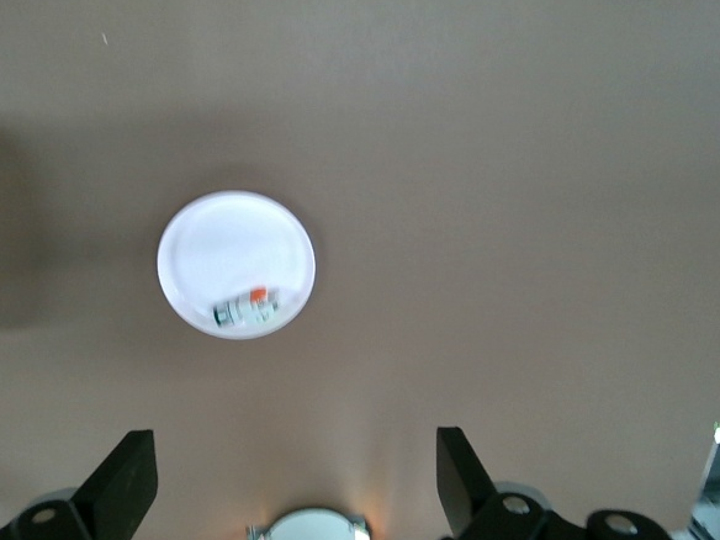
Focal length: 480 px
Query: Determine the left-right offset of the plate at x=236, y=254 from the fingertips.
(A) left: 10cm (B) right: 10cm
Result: A
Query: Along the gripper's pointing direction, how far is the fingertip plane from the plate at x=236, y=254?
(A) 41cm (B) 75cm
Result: A
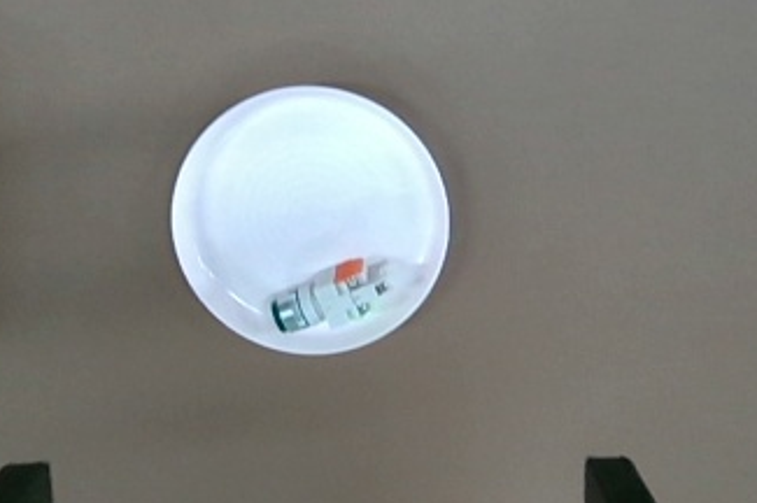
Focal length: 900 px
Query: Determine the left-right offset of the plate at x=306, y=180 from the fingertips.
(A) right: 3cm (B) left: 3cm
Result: B
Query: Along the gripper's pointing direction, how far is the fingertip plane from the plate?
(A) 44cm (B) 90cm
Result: A
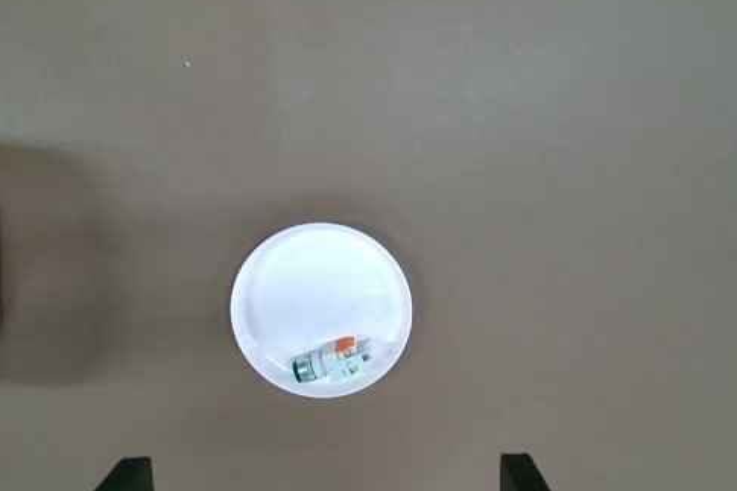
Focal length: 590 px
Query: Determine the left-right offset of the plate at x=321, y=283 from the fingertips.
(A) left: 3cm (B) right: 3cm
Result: A
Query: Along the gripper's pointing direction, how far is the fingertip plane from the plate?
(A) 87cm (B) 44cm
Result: B
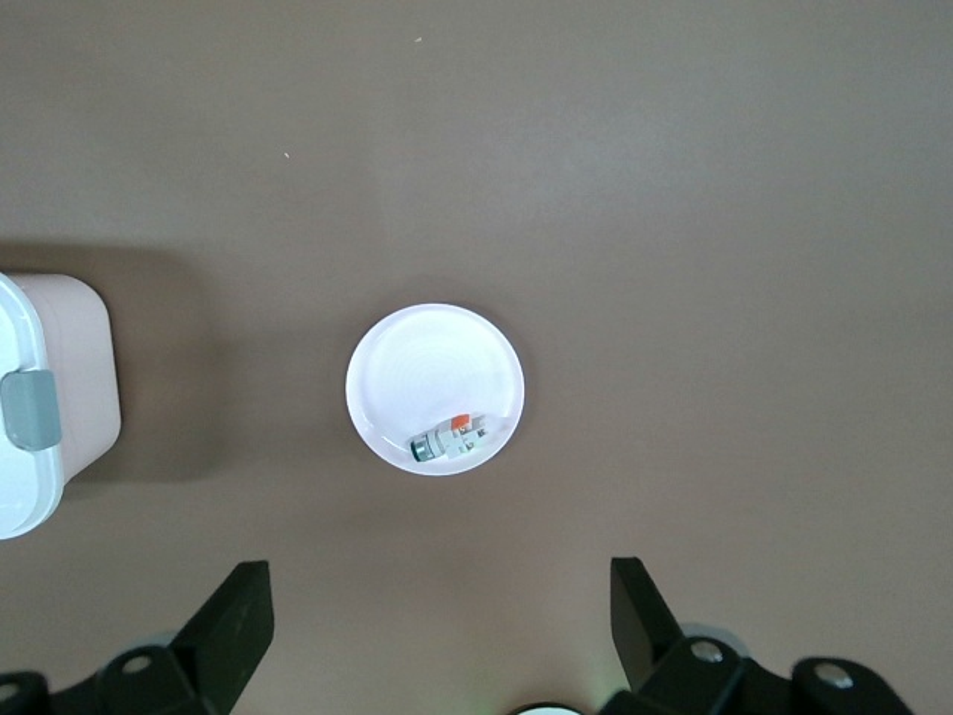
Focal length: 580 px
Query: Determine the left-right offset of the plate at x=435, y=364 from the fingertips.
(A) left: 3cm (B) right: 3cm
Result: A
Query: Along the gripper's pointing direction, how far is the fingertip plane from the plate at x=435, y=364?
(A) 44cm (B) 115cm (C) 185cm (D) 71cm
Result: A
